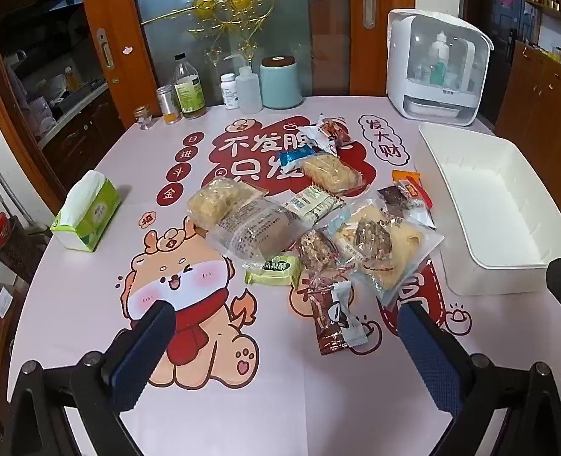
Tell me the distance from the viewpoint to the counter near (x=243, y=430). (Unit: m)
0.214 m
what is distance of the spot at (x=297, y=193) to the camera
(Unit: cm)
43.6 cm
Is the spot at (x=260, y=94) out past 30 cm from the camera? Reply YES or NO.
YES
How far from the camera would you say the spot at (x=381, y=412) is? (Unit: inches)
8.4 in
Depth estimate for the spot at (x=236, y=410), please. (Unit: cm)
23.0 cm
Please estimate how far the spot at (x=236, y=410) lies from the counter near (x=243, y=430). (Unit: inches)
1.0 in
